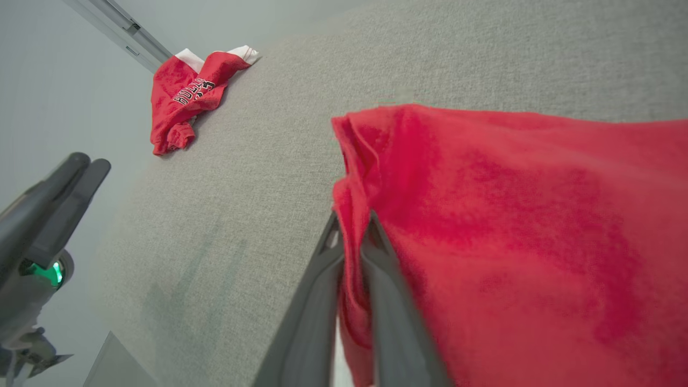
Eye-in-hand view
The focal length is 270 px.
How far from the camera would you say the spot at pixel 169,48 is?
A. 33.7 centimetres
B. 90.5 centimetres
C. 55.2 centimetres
B.
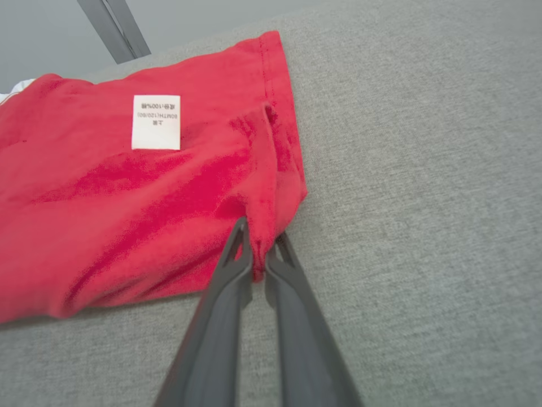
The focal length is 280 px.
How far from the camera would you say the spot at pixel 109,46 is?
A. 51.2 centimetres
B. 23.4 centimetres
A.
